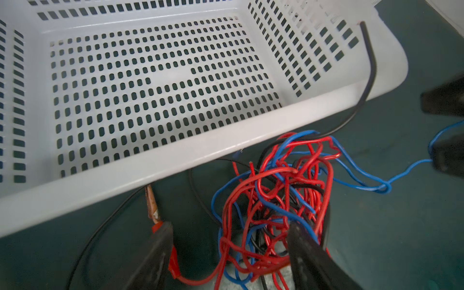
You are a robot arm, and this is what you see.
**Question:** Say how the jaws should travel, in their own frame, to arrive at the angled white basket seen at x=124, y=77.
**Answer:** Left: 12.3 centimeters; up: 6.3 centimeters; forward: 14.6 centimeters

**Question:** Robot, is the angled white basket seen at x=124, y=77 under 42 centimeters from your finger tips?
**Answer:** Yes

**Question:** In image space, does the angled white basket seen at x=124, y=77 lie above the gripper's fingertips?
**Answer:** Yes

